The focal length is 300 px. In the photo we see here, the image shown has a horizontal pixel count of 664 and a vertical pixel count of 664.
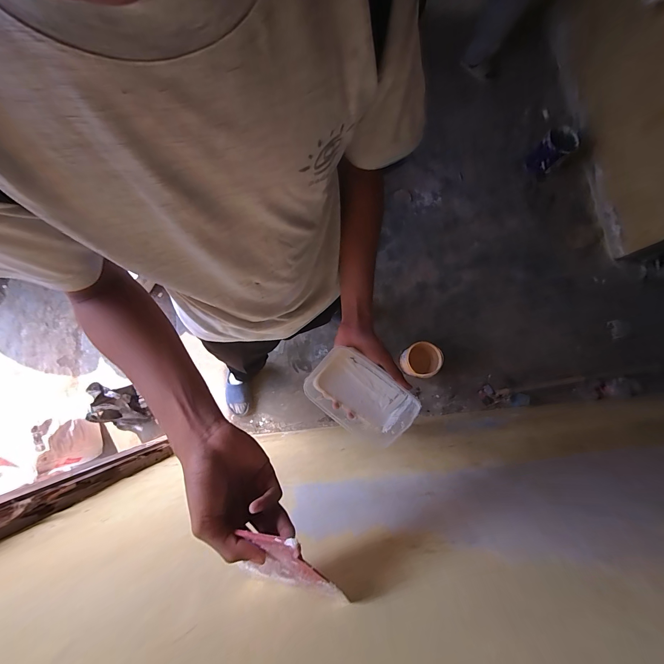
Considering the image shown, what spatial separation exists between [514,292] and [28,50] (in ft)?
5.985

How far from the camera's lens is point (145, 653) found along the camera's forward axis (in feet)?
0.846

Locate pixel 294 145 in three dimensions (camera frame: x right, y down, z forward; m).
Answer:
(-0.029, -0.147, 0.232)

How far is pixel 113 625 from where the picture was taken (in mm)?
294

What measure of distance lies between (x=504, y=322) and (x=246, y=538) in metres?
1.623

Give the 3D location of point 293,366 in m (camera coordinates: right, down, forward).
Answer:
(-0.177, 0.161, 1.414)

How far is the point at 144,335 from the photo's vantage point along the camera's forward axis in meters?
0.356

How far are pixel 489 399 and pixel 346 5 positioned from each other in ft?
4.951

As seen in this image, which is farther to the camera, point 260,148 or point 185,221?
point 185,221

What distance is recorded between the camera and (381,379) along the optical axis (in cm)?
51.5

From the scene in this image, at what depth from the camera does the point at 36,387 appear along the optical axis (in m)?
1.368

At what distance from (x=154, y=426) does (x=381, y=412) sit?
1.260m

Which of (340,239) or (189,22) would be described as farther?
(340,239)

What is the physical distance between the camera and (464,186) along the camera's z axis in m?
1.571

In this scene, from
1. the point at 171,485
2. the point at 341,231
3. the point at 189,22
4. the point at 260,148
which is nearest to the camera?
the point at 189,22

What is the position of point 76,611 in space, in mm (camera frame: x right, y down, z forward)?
(-261, 286, 319)

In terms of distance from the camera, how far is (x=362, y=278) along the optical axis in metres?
0.486

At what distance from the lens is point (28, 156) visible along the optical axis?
0.175m

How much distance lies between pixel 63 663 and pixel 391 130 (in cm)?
57.6

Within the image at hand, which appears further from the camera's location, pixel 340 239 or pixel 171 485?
pixel 171 485

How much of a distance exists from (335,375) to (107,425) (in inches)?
54.06

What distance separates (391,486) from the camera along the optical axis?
23.05 inches

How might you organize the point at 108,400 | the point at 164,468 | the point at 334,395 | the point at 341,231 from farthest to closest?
the point at 108,400 > the point at 164,468 > the point at 334,395 > the point at 341,231
